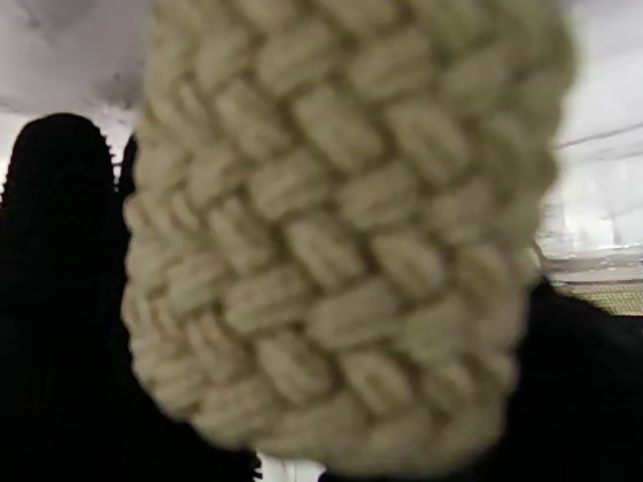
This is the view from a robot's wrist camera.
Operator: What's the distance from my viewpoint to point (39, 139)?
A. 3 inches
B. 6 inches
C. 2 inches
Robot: A
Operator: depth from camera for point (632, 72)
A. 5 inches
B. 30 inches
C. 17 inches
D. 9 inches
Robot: A
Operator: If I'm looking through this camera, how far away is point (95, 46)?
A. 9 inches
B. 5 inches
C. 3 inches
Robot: C
